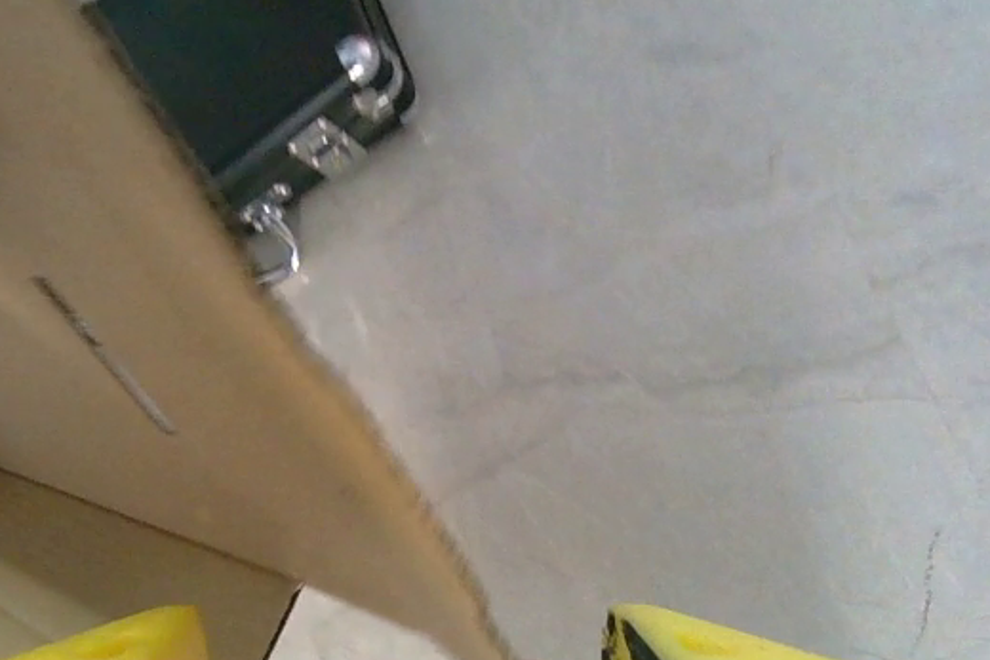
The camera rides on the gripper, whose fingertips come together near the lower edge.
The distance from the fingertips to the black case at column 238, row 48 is 38.2 cm.
